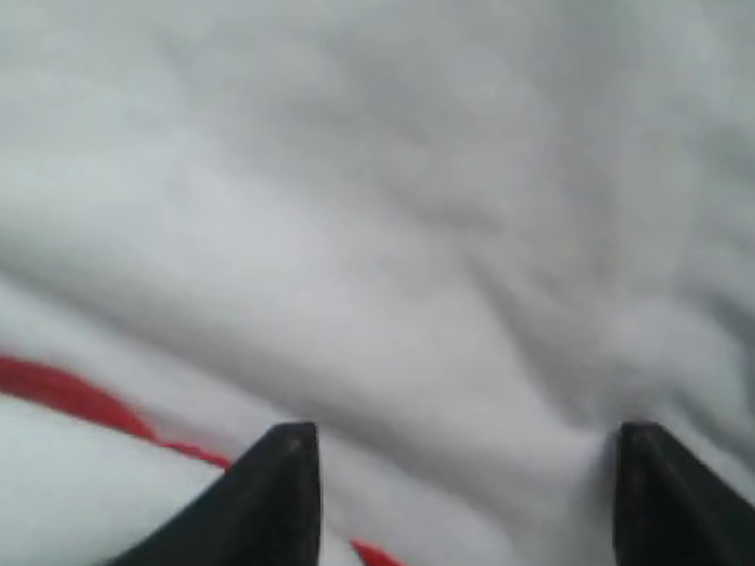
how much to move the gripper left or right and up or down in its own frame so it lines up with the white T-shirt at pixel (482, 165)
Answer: 0.1 centimetres to the right, 4.6 centimetres up
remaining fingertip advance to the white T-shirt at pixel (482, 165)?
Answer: around 1.3 centimetres
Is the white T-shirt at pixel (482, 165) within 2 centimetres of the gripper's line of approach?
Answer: no
